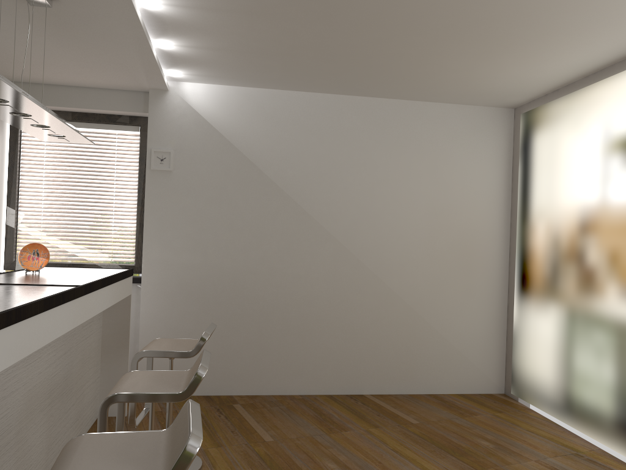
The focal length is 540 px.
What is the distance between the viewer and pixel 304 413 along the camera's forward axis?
14.5 ft

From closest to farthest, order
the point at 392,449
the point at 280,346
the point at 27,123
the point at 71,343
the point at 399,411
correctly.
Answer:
1. the point at 27,123
2. the point at 71,343
3. the point at 392,449
4. the point at 399,411
5. the point at 280,346

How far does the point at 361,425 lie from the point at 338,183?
6.88ft

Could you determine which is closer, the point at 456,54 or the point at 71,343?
the point at 71,343

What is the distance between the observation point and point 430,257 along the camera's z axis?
512 centimetres

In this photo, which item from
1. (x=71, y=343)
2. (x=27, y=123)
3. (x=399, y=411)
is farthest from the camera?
(x=399, y=411)

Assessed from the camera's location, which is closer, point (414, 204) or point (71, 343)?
point (71, 343)

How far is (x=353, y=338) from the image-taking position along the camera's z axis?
500cm

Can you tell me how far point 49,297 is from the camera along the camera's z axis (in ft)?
7.32

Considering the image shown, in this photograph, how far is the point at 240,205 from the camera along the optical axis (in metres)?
4.84

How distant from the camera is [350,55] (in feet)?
12.9

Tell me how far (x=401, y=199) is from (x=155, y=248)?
227 centimetres

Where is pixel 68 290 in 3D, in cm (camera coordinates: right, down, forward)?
(-113, 26, 250)

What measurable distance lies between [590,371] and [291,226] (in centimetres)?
265

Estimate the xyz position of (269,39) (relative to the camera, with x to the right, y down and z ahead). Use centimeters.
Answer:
(-29, -132, 367)

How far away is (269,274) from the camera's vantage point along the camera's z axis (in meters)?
4.88

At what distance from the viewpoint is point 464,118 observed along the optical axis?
5173 millimetres

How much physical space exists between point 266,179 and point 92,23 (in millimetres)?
1997

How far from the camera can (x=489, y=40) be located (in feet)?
11.6

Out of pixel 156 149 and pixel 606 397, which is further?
pixel 156 149

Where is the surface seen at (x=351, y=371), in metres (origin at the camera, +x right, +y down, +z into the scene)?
(0.36, 1.25, 4.99)

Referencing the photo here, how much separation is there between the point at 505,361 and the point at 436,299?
93 centimetres

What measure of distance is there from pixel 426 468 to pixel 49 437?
223 centimetres
